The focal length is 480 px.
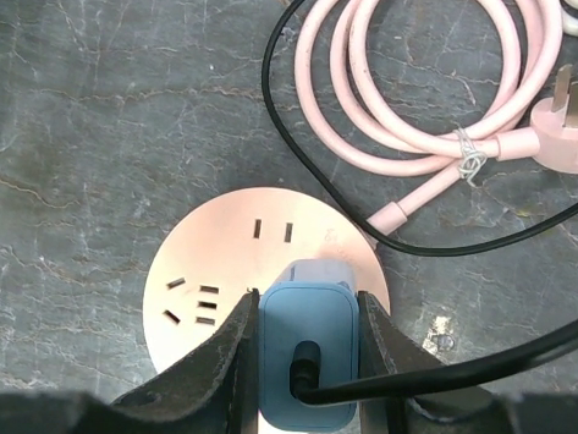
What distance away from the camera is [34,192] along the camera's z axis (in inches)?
9.52

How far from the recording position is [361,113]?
0.21 metres

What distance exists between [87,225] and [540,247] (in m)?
0.21

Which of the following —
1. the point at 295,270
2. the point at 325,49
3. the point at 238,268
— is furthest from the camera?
the point at 325,49

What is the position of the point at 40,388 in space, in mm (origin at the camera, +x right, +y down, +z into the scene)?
(-121, 83, 235)

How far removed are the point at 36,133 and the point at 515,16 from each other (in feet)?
0.76

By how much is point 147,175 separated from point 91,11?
0.09 m

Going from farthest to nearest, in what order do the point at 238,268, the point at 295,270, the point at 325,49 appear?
the point at 325,49, the point at 238,268, the point at 295,270

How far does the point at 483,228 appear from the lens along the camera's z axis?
0.666 feet

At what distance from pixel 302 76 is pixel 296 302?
4.86 inches

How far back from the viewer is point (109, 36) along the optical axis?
0.787ft

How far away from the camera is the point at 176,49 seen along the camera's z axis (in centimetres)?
23.3

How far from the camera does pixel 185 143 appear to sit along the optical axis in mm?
230

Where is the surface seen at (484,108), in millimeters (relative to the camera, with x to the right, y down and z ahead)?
(86, -48, 206)

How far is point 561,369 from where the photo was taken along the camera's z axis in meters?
0.19

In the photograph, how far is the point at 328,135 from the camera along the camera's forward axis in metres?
0.21

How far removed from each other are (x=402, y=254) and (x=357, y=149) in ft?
0.17

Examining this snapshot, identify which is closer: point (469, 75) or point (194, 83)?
point (469, 75)

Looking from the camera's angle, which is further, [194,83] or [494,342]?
[194,83]

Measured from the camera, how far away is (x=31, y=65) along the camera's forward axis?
0.809 feet

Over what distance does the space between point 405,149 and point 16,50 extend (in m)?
0.20

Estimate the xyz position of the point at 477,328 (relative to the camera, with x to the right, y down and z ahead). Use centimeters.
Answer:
(8.2, 4.8, 20.1)

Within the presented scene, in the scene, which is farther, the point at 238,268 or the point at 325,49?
the point at 325,49
